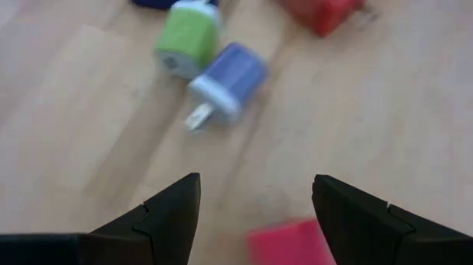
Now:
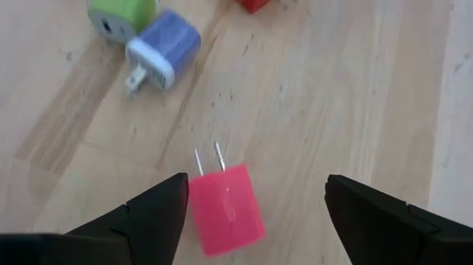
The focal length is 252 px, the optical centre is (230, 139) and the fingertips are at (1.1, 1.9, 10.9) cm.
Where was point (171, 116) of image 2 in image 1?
[234, 152]
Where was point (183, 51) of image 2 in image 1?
[249, 85]
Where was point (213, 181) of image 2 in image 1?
[279, 229]
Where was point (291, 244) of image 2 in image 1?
out of view
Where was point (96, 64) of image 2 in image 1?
[160, 101]
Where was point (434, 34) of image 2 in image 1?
out of view
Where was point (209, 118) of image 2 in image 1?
[275, 155]
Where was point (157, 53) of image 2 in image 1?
[222, 88]
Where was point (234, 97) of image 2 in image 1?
[302, 131]
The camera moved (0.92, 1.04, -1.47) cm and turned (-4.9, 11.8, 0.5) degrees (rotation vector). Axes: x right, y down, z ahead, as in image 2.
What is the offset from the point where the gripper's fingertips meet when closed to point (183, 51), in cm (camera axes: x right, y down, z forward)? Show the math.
In image 1: (249, 85)
Lens distortion: small
Corrected for the turn = (249, 85) rotated by (4.9, -11.8, -0.5) degrees = (196, 62)
Parallax in x = 196 - 183 = 13 px
Pixels from centre = 196 - 230 = -34 px
Depth = (focal length * move right - pixels from centre * move ahead) / parallax = (252 * 0.92 - (-34) * (-1.47)) / 13 = (231.84 - 49.98) / 13 = 181.86 / 13 = 14.0 cm
Right of the camera = (x - centre x) * depth / focal length = (183 - 230) * 14.0 / 252 = -2.6 cm
Down from the camera = (y - centre y) * depth / focal length = (51 - 139) * 14.0 / 252 = -4.9 cm
From the fingertips = (right, down, depth) - fingertips = (-2.6, -4.9, 14.0) - (1.1, 1.9, 10.9) = (-3.7, -6.8, 3.1) cm
Would the fingertips close on that exact spot? no
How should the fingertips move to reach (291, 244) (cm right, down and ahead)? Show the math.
In image 1: out of view, so can't triangulate
Estimated depth ~ 14.8 cm
Right of the camera = (x - centre x) * depth / focal length = (291 - 230) * 14.8 / 252 = 3.6 cm
Down from the camera = (y - centre y) * depth / focal length = (244 - 139) * 14.8 / 252 = 6.2 cm
From the fingertips = (right, down, depth) - fingertips = (3.6, 6.2, 14.8) - (1.1, 1.9, 10.9) = (2.5, 4.3, 3.9) cm
Would the fingertips close on that exact spot? no
